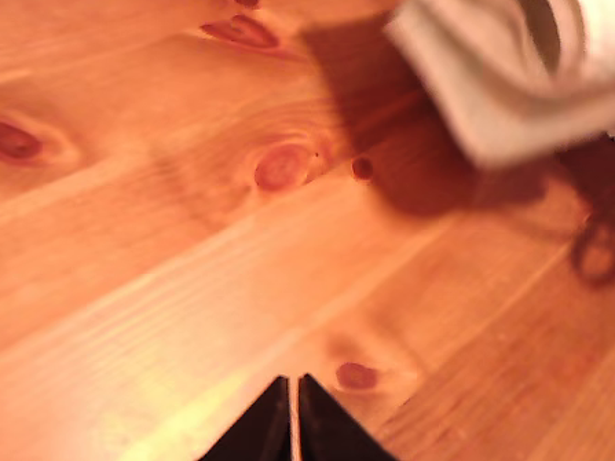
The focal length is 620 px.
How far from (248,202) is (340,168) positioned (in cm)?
5.3

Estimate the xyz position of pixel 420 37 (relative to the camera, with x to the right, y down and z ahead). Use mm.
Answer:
(43, -74, 248)

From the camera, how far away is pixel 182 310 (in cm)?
21.3

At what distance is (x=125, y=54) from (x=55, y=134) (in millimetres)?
56

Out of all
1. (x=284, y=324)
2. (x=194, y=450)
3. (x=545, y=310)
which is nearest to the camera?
(x=194, y=450)

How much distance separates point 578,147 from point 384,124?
13.2 cm

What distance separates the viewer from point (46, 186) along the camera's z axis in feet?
0.711

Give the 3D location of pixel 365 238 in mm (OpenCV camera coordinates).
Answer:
(25, 4, 266)

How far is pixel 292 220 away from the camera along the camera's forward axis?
0.255 meters

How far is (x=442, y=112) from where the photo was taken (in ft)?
1.103

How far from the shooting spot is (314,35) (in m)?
0.327

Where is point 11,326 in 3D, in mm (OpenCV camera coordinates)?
(-91, 30, 186)

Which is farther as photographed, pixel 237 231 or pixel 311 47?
pixel 311 47

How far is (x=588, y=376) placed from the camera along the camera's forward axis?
276 millimetres

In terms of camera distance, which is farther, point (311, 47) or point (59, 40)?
point (311, 47)

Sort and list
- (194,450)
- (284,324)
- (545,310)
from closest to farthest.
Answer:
(194,450) < (284,324) < (545,310)

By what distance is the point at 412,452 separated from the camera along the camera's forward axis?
22.0 cm

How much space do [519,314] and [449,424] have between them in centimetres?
7.1

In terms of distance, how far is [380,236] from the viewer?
0.888 ft

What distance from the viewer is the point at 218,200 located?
0.803ft

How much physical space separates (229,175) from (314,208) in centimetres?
3.9

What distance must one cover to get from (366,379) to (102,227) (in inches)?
4.34
